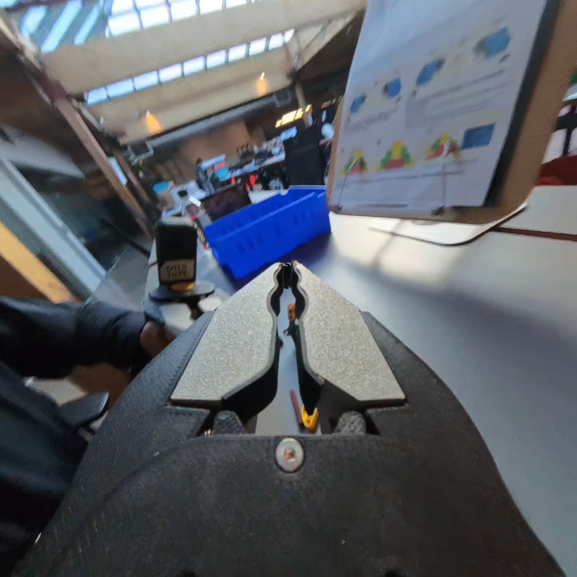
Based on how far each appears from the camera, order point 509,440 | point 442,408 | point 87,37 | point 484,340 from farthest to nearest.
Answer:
point 87,37 → point 484,340 → point 509,440 → point 442,408

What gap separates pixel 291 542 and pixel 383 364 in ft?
0.159

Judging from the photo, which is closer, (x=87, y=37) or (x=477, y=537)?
(x=477, y=537)

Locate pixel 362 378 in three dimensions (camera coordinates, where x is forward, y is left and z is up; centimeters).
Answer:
(7.0, -2.1, -2.6)

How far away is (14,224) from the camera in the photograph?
11.133ft

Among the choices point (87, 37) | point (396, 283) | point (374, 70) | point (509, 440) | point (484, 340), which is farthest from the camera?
point (87, 37)

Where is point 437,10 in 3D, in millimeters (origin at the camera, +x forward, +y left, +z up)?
(329, -202, 378)

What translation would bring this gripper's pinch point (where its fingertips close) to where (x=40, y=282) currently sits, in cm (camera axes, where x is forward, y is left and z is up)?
(73.2, 90.7, 0.7)

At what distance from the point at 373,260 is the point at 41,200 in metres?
5.482

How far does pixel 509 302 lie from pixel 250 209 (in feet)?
1.973

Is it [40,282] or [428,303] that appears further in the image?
[40,282]

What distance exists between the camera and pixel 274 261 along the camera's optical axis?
0.563 meters

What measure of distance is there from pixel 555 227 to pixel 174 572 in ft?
1.616

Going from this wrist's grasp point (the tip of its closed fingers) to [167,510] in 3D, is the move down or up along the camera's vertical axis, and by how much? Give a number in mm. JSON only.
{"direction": "down", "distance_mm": 53}

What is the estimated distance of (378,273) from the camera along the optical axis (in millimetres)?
383

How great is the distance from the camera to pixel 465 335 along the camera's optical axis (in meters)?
0.242

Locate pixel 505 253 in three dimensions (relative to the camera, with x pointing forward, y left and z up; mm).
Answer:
(318, -285, 46)

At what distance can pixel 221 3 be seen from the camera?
165.03 inches

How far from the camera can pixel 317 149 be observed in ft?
5.297

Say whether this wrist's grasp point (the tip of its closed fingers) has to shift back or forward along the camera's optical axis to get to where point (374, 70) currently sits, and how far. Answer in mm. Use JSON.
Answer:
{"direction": "forward", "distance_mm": 260}

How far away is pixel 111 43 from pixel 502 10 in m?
5.707

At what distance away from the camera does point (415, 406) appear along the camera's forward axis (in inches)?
2.48

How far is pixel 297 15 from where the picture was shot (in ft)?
14.210

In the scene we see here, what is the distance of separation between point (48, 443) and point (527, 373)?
0.515 m

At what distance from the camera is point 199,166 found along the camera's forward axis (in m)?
4.624

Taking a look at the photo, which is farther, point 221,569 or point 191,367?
point 191,367

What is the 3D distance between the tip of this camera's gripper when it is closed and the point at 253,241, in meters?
0.387
